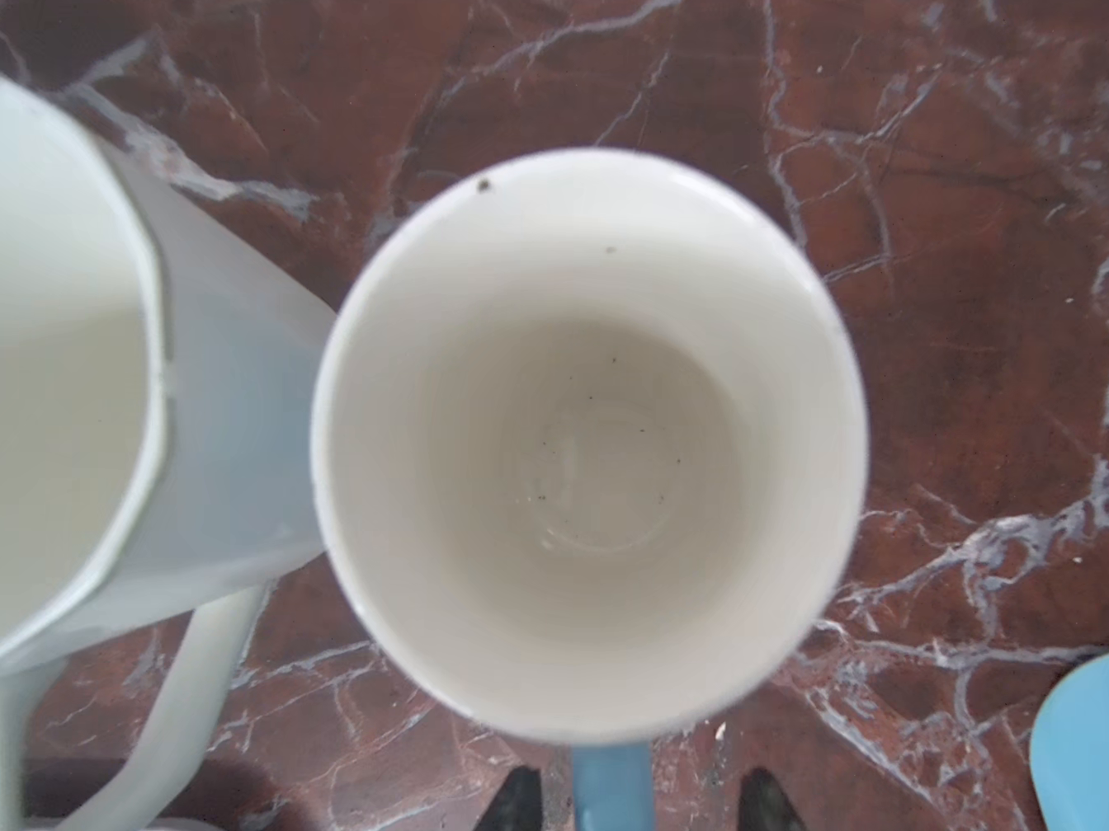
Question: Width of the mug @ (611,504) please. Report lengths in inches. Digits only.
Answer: 3.2

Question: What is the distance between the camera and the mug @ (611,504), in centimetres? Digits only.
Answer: 17.6

